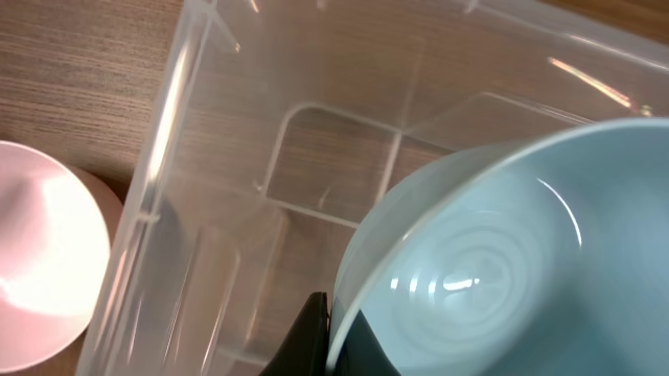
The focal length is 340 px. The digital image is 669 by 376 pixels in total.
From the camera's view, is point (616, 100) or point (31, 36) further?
point (616, 100)

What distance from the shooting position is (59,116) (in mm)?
218

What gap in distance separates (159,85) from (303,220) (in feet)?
0.427

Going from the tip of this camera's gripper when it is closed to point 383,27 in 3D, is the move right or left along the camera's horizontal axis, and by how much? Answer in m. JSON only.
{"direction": "right", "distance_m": 0.034}

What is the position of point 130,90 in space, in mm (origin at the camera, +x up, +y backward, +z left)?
(64, -220, 134)

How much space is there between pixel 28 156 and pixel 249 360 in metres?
0.195

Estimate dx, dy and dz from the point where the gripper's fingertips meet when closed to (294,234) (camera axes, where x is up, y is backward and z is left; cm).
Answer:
(0.3, -13.2, 2.6)

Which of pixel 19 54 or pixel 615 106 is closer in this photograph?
pixel 19 54

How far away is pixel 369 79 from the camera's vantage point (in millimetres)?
228

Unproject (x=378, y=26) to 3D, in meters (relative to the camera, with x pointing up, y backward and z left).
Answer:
(0.109, -0.228, -0.030)

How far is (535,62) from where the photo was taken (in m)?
0.234

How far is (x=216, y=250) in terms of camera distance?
0.225 m

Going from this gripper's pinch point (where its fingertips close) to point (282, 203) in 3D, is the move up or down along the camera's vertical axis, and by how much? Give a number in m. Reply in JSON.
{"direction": "up", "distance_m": 0.024}

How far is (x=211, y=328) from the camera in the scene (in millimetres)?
225

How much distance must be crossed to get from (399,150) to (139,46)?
7.28 inches

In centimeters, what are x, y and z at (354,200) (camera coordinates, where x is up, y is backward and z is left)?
(-0.8, -22.9, -1.3)

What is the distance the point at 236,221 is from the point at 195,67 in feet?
0.346

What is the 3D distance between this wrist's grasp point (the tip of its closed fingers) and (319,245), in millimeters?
133

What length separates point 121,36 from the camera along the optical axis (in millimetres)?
220

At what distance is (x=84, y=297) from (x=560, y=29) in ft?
1.213

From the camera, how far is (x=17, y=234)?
21.8 cm

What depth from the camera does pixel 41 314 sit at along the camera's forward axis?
217mm

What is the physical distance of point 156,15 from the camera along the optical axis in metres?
0.220

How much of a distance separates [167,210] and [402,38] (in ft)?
0.640
